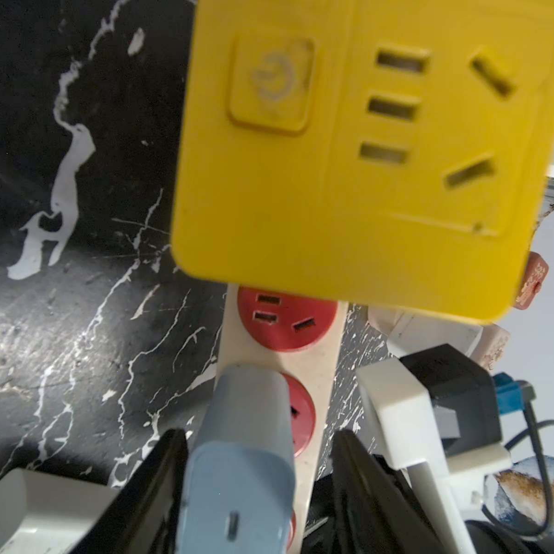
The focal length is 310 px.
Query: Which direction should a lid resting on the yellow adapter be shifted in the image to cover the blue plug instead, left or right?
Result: Left
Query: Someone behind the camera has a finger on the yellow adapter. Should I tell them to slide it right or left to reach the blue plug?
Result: Left
